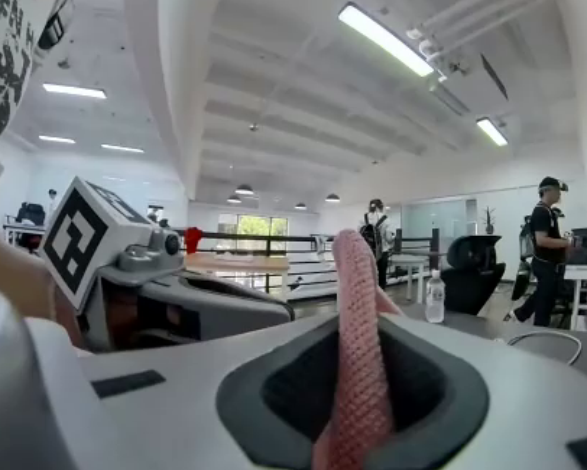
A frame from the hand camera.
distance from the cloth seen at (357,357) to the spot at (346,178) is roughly 611.4 cm
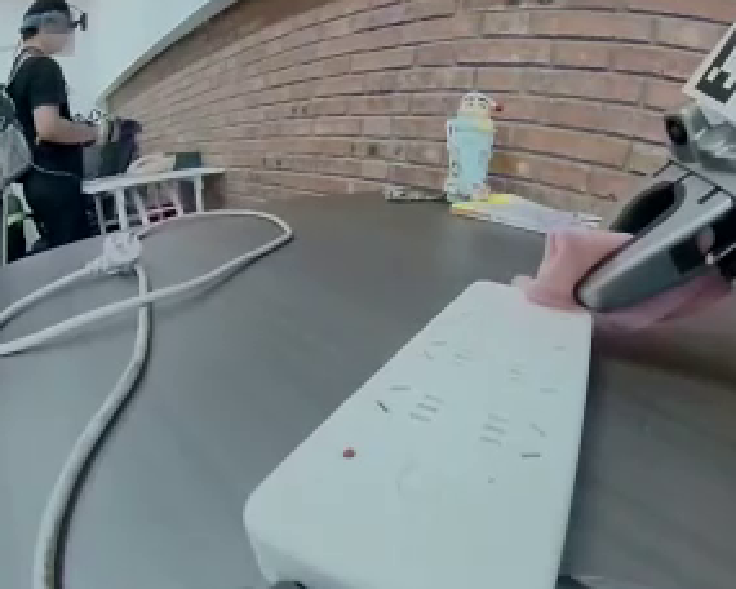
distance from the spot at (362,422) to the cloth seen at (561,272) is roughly 16.9 cm
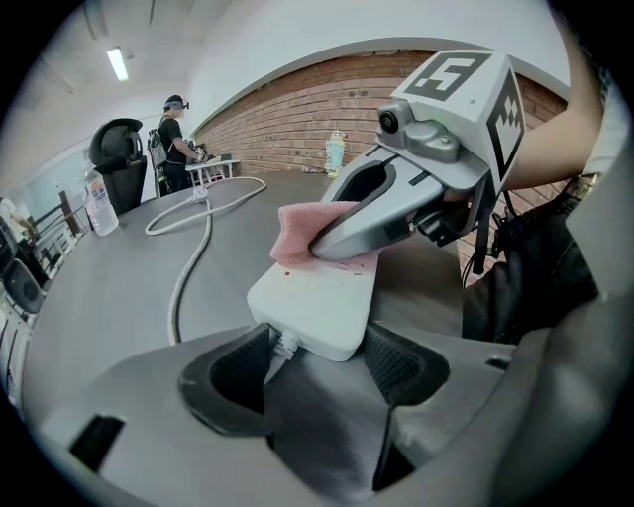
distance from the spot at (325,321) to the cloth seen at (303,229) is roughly 6.4 cm
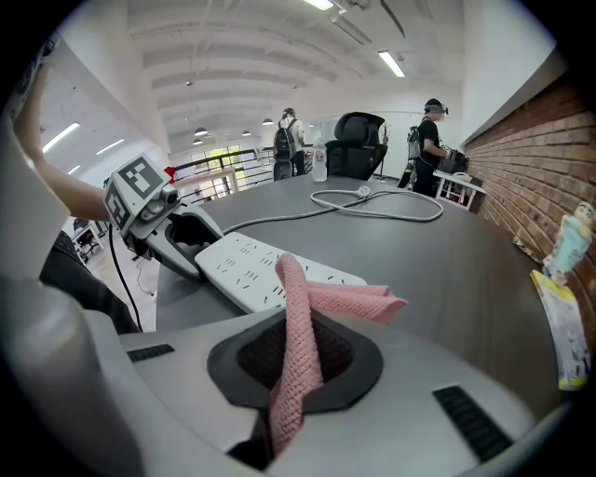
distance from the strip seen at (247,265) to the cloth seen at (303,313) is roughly 10.8 cm
